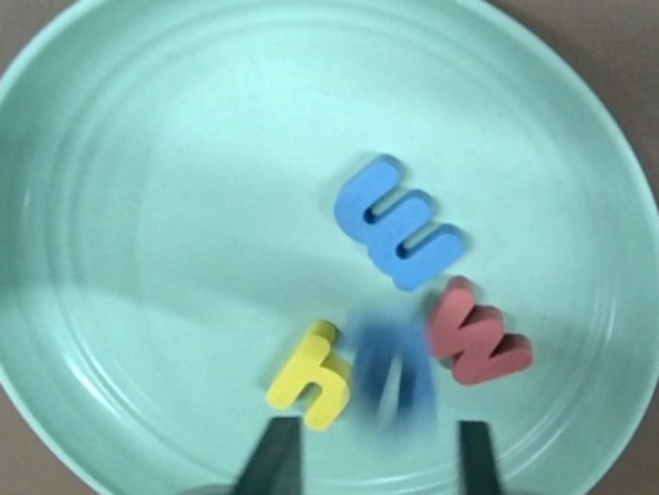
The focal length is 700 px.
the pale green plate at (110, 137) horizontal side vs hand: Left
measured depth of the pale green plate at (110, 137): 20.1 centimeters
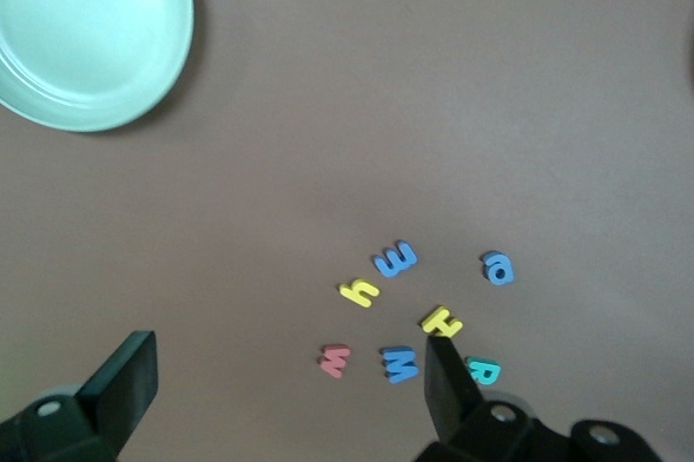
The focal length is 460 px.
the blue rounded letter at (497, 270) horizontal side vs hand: Right
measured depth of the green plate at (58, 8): 37.7 centimeters
